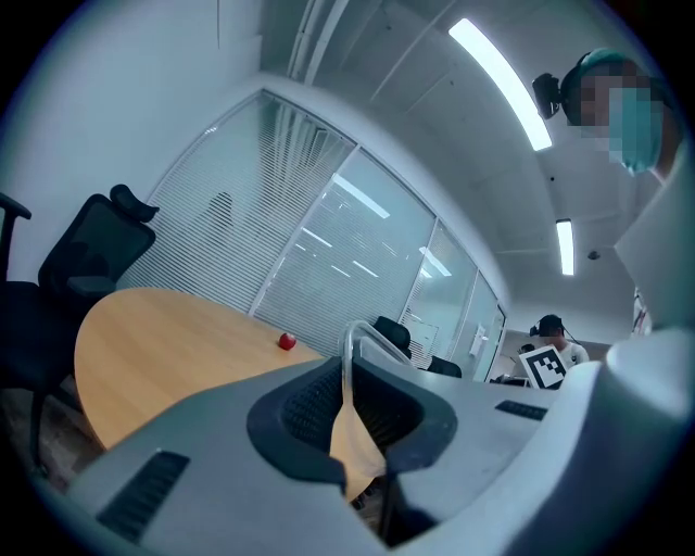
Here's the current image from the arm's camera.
> The spot at (313,191) or the spot at (464,315): which one is farther away from the camera?
Farther: the spot at (464,315)
> Determine whether the spot at (270,255) is positioned at a distance of less than 44 centimeters from the camera.
No.
> What's the as-the-crow-flies distance from the spot at (386,306) to the spot at (464,315)?
Approximately 147.0 centimeters.
> What's the depth of the spot at (354,171) in this frame?
The depth is 134.3 centimeters.
> Is the spot at (386,306) less than 60 centimeters from the camera?
No.
> What's the range from the camera to the spot at (223,204)?
93.3 centimeters from the camera.
> please estimate depth for the spot at (224,380)
Around 32.6 centimeters.
> Please determine how far apart the spot at (223,204) and the spot at (313,191) are.
About 67.6 centimeters apart.
